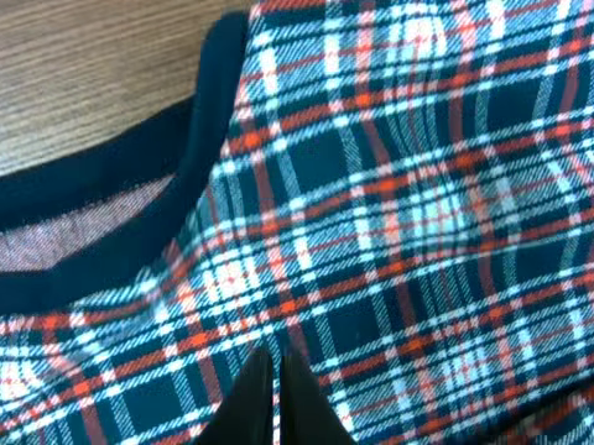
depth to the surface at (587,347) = 19.2 cm
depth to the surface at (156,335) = 16.1 cm
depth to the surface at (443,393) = 18.1 cm
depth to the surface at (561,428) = 18.7 cm
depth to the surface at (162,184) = 16.3 cm
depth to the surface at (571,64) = 18.6 cm
